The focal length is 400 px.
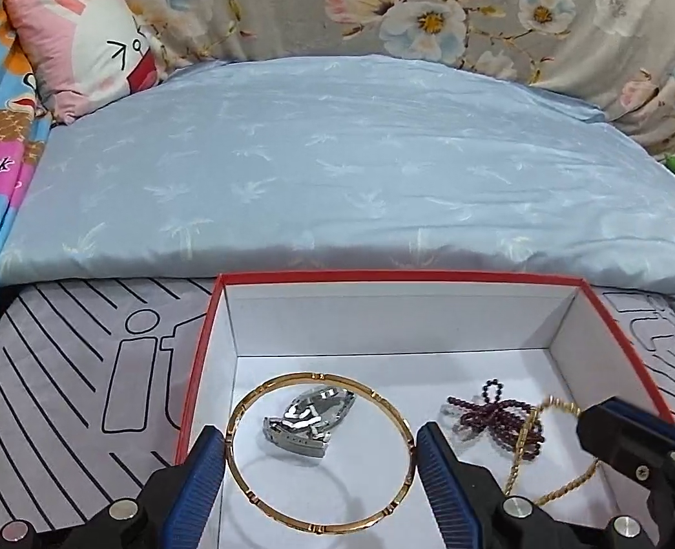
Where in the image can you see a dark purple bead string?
(498, 421)

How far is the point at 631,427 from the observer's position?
0.103m

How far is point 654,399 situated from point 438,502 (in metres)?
0.155

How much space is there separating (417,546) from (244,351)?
0.500 ft

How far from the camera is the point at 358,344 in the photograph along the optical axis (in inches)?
9.50

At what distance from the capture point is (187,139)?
456 millimetres

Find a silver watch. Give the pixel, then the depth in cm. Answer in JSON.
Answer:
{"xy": [307, 424], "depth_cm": 19.4}

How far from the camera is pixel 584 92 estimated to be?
892mm

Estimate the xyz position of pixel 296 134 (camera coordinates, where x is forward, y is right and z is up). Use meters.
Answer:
(0.477, -0.050, 0.177)

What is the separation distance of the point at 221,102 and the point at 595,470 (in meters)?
0.689

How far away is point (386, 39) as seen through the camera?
89.1cm

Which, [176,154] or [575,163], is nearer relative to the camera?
[176,154]

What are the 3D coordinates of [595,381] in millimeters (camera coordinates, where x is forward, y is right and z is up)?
(205, 163, -61)

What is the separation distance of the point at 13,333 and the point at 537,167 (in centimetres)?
61.7

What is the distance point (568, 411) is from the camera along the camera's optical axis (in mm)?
215

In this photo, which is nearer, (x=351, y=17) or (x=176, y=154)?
(x=176, y=154)

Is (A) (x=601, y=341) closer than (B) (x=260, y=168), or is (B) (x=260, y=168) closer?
(A) (x=601, y=341)

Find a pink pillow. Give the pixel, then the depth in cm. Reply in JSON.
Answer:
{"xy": [84, 49], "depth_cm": 56.6}

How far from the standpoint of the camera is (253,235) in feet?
0.945

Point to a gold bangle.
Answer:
(317, 527)

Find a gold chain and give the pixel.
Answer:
(565, 489)

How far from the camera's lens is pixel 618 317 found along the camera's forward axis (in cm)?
29.4

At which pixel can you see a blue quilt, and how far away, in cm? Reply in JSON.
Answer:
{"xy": [349, 165], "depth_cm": 40.4}
